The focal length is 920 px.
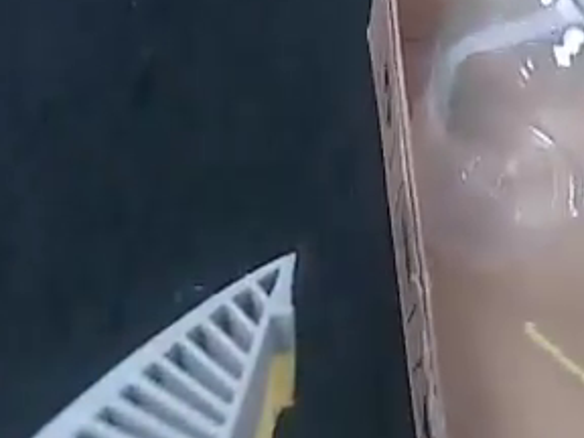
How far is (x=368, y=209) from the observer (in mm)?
205

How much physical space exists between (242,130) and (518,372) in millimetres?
82

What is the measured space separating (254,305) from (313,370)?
0.078 meters

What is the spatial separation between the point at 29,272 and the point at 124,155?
0.103ft

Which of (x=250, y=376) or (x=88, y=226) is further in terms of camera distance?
(x=88, y=226)

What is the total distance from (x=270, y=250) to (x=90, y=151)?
0.046 meters

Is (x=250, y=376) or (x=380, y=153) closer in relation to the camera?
(x=250, y=376)

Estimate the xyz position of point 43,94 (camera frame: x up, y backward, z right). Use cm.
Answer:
(2.8, -21.4, -5.5)

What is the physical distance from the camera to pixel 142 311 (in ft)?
0.657

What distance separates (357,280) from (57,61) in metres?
0.085

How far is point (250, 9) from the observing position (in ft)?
0.726

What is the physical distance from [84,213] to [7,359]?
0.033 metres

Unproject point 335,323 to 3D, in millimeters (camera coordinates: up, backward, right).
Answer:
(-22, -199, 9)

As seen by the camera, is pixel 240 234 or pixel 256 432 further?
pixel 240 234

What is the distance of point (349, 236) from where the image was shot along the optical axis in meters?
0.204

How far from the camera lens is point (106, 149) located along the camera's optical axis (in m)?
0.210

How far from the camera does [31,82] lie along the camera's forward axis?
0.705ft

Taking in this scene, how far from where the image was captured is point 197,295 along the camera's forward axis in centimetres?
20.1

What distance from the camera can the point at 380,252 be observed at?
0.203 meters

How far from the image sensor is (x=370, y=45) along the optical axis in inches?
8.44

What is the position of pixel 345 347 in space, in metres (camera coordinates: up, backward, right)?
(-0.027, -0.198, 0.011)
